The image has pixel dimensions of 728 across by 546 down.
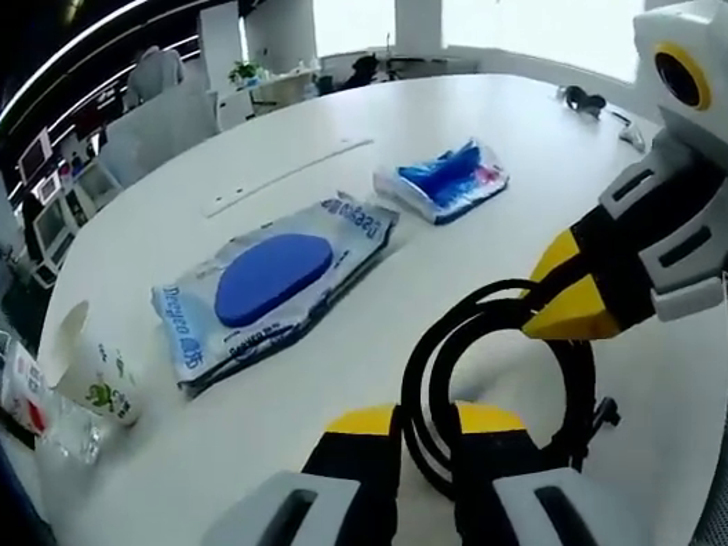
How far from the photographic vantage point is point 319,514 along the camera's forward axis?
1.85 inches

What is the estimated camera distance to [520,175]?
324 mm

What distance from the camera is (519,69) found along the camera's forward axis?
166.9 cm

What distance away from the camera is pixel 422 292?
21.0cm

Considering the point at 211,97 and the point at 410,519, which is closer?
the point at 410,519

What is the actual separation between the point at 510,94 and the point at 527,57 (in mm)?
1517

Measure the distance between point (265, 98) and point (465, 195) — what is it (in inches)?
200.05

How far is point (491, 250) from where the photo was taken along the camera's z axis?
232 mm

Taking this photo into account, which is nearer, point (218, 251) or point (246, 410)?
point (246, 410)

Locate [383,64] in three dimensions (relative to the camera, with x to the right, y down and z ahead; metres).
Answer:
(0.097, -2.013, 2.298)

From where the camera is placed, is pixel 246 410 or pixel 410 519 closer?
pixel 410 519

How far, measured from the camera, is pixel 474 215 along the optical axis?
0.269 meters

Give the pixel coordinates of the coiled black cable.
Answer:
(498, 370)

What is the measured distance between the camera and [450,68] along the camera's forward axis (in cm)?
179.7

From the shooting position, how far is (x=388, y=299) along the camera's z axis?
210 mm

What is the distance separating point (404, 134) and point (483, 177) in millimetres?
216

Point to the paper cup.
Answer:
[91,370]

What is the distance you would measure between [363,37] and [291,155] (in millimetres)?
3461

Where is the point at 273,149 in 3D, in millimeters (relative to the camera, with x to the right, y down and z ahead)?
(-181, -233, 508)
